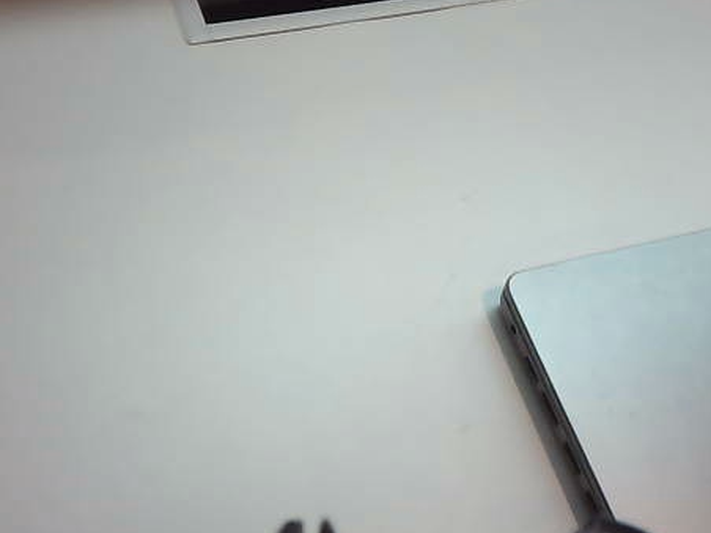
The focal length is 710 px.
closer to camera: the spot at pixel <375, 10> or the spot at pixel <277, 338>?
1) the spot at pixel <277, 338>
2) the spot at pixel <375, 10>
1
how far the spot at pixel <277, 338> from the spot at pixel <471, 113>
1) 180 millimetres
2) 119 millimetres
1
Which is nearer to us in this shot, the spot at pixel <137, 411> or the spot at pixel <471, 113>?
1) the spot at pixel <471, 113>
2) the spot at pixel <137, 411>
2
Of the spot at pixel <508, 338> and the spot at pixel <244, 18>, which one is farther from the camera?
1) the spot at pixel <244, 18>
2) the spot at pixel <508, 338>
1
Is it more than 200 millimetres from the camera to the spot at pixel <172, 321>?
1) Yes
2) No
1
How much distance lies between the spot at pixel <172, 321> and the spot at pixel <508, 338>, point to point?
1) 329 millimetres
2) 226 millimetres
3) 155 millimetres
3
